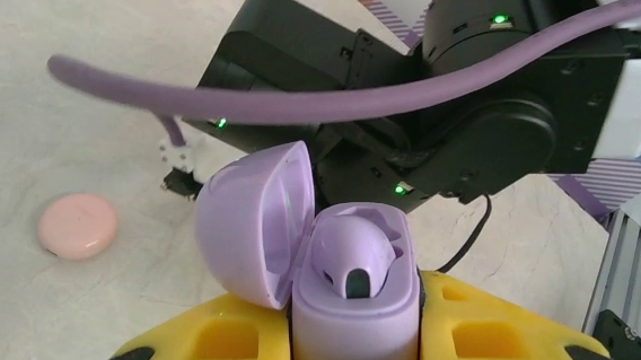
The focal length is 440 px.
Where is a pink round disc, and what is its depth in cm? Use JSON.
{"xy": [79, 226], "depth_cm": 31.5}
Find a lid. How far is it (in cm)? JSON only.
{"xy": [254, 209], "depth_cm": 6.4}
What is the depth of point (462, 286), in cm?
8.0
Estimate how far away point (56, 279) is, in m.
0.305
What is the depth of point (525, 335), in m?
0.064
